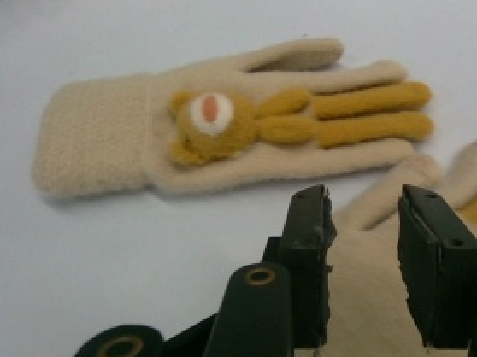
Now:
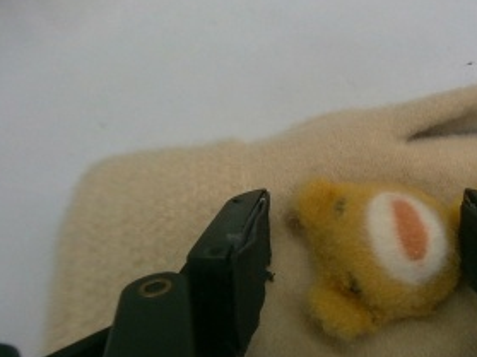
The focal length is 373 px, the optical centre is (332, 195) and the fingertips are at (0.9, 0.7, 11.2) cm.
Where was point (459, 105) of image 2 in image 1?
[275, 53]
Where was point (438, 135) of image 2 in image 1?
[266, 70]
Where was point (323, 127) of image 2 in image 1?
[198, 65]
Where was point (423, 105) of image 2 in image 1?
[255, 53]
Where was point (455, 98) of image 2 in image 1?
[273, 49]
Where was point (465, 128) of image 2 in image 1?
[284, 67]
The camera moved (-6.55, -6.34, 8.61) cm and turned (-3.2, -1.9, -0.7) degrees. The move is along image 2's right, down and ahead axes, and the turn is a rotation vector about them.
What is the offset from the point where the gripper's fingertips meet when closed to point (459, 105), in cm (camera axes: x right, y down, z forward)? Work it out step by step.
Match in image 1: (275, 53)
Lens distortion: small
Corrected for the turn = (275, 53) rotated by (3.2, 1.9, 0.7) degrees = (288, 29)
Disparity in x = 288 - 459 = -171 px
Pixels from centre = 288 - 332 = -44 px
Depth = (focal length * move right - pixels from centre * move ahead) / disparity = (373 * (-6.55) - (-44) * 8.61) / (-171) = (-2443.15 - (-378.84)) / (-171) = -2064.31 / (-171) = 12.1 cm
Right of the camera = (x - centre x) * depth / focal length = (459 - 332) * 12.1 / 373 = 4.1 cm
Down from the camera = (y - centre y) * depth / focal length = (105 - 195) * 12.1 / 373 = -2.9 cm
From the fingertips = (right, down, depth) - fingertips = (4.1, -2.9, 12.1) - (0.9, 0.7, 11.2) = (3.2, -3.6, 0.9) cm
Between the fingers? no
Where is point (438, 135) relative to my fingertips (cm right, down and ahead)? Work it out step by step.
Match in image 1: (266, 70)
Lens distortion: small
Corrected for the turn = (266, 70) rotated by (3.2, 1.9, 0.7) degrees = (279, 46)
Disparity in x = 279 - 438 = -159 px
Pixels from centre = 279 - 332 = -53 px
Depth = (focal length * move right - pixels from centre * move ahead) / disparity = (373 * (-6.55) - (-53) * 8.61) / (-159) = (-2443.15 - (-456.33)) / (-159) = -1986.82 / (-159) = 12.5 cm
Right of the camera = (x - centre x) * depth / focal length = (438 - 332) * 12.5 / 373 = 3.6 cm
Down from the camera = (y - centre y) * depth / focal length = (135 - 195) * 12.5 / 373 = -2.0 cm
From the fingertips = (right, down, depth) - fingertips = (3.6, -2.0, 12.5) - (0.9, 0.7, 11.2) = (2.7, -2.7, 1.3) cm
Between the fingers? no
